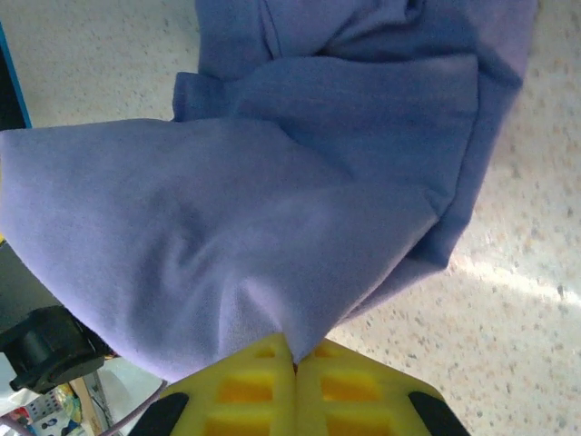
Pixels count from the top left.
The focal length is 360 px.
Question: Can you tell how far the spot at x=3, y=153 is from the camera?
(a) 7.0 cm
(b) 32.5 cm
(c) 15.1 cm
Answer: c

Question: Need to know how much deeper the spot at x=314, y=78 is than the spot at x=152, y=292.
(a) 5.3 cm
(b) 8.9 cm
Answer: a

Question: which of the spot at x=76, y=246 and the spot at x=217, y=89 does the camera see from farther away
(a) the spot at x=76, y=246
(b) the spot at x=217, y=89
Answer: b

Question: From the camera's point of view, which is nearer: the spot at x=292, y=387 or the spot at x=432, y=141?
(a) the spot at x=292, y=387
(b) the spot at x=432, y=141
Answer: a

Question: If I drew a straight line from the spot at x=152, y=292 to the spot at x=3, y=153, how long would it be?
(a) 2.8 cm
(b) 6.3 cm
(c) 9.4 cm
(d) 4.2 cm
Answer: c

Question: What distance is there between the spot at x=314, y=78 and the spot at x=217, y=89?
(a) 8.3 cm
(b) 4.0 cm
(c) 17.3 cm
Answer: a

